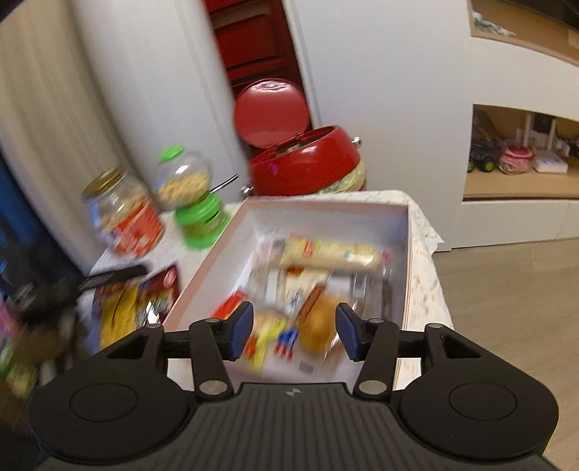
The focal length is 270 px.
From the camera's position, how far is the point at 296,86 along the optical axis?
63.7 cm

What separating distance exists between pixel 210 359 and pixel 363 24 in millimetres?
694

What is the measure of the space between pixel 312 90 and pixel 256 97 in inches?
5.67

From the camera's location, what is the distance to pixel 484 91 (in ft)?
1.637

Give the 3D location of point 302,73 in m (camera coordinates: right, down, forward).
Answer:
(0.026, -0.428, 0.580)

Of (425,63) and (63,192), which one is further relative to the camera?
(425,63)

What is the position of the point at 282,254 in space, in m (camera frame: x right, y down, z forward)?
(-0.010, 0.011, 0.296)

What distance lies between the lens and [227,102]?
0.614 metres

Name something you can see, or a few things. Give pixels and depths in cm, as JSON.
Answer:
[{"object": "box", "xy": [405, 261], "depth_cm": 22.7}]

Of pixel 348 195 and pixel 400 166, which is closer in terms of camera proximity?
pixel 348 195

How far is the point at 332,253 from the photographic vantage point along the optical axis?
27.3 centimetres

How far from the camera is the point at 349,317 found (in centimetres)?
11.2

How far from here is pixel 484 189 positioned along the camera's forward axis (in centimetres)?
74.6

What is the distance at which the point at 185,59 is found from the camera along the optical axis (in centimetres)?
47.5

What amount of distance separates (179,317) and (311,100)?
2.001ft

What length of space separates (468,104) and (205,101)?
2.235ft

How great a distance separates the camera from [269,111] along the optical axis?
63.7 cm
